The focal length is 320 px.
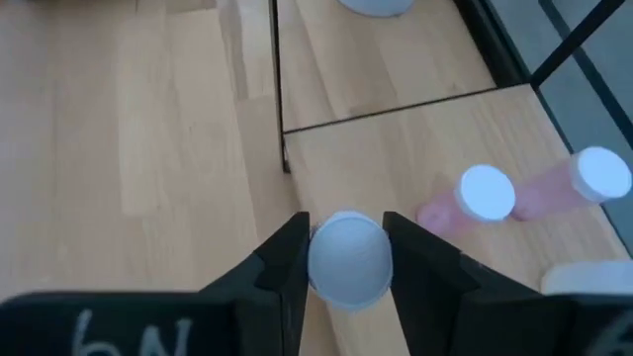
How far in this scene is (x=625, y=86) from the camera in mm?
1302

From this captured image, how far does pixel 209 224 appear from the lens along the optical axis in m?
0.238

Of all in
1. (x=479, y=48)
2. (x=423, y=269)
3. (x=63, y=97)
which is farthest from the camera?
(x=479, y=48)

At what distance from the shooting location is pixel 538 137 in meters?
0.230

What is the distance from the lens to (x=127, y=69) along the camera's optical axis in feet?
0.922

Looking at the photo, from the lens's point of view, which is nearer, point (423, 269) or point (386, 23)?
point (423, 269)

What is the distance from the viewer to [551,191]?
0.575ft

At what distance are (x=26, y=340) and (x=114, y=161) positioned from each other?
25.2 cm

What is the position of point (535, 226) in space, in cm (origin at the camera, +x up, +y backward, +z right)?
(-3.4, -20.6, 14.4)

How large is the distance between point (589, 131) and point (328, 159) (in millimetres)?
1656

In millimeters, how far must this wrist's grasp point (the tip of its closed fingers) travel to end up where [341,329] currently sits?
98

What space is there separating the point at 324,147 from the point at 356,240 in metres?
0.130

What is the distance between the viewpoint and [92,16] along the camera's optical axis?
29.9 cm

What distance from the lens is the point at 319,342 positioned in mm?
215

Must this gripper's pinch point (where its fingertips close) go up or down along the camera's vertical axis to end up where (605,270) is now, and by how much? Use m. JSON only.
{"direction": "down", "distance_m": 0.030}

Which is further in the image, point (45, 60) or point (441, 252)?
point (45, 60)

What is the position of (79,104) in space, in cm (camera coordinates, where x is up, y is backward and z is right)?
(5.9, -26.6, -19.8)

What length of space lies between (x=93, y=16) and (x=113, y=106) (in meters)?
0.105

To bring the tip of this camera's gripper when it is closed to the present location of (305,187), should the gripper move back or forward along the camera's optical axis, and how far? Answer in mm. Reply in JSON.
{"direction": "forward", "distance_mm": 97}

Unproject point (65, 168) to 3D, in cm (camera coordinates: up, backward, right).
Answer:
(0.4, -24.6, -19.3)

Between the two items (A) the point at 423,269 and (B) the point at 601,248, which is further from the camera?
(B) the point at 601,248

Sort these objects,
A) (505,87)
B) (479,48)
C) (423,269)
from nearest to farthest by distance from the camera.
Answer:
1. (423,269)
2. (505,87)
3. (479,48)

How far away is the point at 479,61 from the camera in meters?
0.311

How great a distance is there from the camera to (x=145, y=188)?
0.245 m

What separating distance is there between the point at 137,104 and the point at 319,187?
179 millimetres

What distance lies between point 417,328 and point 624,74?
71.15 inches

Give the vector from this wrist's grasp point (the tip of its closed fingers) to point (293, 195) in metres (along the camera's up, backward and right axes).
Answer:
(0.002, -0.142, -0.027)
